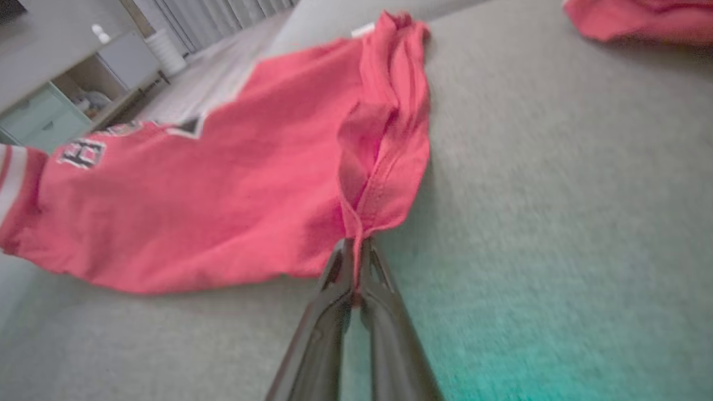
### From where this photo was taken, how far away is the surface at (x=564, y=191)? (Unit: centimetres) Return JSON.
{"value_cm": 11.6}

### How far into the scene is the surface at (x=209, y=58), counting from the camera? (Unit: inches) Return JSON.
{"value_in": 110.2}

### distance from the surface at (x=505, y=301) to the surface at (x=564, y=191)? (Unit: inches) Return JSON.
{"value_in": 2.1}

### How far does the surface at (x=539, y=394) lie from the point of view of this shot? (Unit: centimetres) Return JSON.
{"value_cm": 7.9}

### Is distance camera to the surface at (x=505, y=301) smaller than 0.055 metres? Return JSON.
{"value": false}

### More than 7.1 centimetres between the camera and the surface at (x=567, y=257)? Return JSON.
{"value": true}

